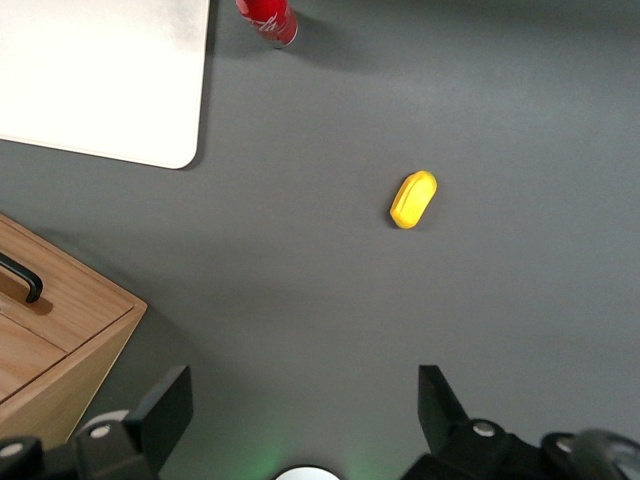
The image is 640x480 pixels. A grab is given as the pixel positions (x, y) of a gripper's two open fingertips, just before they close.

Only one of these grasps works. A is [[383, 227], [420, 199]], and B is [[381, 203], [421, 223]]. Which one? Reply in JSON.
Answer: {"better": "B", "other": "finger_hits_object"}

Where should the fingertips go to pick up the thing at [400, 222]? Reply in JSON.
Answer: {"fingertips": [[395, 226], [426, 168]]}

